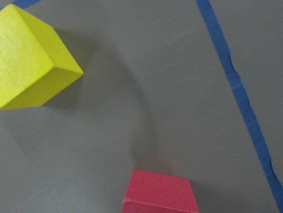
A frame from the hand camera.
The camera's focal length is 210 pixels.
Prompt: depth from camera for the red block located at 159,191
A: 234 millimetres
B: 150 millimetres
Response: B

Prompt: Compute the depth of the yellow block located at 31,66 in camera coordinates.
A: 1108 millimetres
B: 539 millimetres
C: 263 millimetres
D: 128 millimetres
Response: D

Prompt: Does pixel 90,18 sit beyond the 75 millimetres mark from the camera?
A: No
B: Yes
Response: B

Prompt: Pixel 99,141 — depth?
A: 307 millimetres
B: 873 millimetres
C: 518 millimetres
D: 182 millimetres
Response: D

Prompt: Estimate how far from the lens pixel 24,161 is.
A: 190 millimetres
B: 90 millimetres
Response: A

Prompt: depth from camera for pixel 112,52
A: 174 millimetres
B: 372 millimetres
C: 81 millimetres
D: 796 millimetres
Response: A

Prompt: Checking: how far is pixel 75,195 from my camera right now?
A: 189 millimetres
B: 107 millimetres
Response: A

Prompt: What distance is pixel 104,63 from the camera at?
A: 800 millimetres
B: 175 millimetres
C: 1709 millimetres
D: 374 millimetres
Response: B

